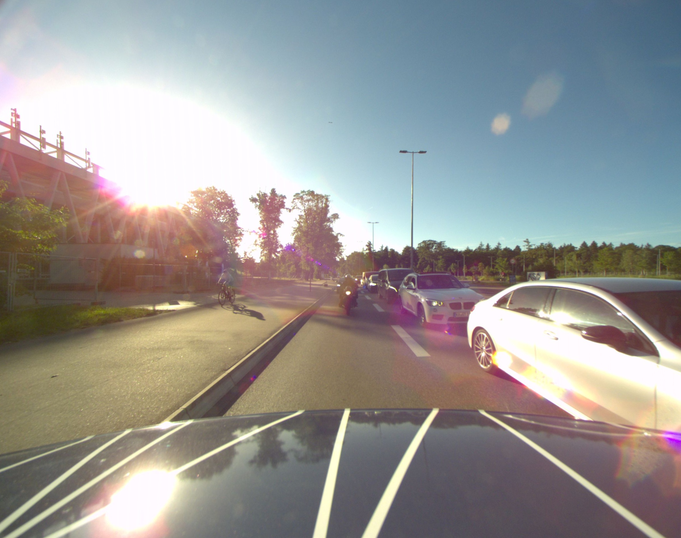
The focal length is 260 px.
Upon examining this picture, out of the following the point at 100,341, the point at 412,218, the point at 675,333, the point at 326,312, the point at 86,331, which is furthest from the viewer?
the point at 412,218

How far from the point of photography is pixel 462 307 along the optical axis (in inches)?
254

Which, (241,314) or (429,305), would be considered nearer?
(429,305)

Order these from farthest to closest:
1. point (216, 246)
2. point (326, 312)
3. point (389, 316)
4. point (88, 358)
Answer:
point (216, 246)
point (326, 312)
point (389, 316)
point (88, 358)

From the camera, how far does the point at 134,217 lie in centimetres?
6975

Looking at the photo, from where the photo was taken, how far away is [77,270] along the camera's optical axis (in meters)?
22.9

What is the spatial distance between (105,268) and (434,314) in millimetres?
27629

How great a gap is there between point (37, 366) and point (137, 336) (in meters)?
2.10

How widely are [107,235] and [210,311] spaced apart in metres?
89.9

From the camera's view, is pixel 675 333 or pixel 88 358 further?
pixel 88 358

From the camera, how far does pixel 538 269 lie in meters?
35.5

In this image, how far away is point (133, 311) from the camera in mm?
10310

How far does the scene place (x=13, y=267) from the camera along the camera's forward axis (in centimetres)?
970

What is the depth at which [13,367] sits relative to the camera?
14.6 ft

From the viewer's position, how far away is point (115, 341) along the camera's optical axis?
20.0ft

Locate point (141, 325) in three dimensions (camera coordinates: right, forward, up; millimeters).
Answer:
(-6007, 8047, -1698)

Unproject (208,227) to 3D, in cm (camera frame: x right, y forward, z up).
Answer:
(-2367, 4834, 744)

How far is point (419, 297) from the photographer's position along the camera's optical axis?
756 centimetres

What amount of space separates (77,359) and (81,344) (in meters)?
1.37

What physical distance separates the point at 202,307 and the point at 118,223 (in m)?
86.3

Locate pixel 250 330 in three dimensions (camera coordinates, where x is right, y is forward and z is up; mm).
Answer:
(-2496, 7321, -1719)

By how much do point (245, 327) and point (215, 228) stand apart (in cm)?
4633

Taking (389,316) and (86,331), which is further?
(389,316)
